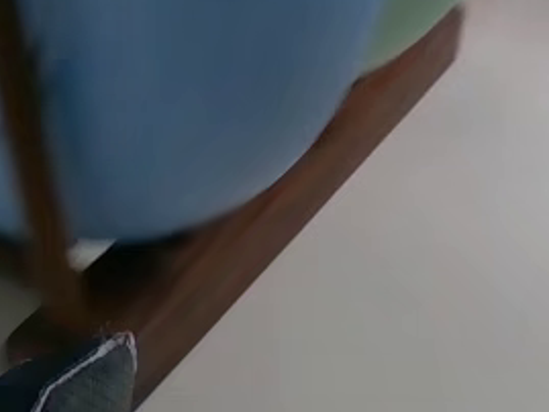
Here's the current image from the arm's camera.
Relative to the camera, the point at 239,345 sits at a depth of 0.191 metres.
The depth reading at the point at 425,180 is 0.246 metres.
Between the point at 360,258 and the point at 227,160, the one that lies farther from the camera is the point at 360,258.
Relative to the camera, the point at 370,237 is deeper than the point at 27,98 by 0.091 metres.
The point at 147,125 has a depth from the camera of 0.139 metres.
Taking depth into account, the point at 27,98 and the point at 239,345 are 0.083 metres apart.
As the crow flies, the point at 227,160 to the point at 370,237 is 0.085 metres.
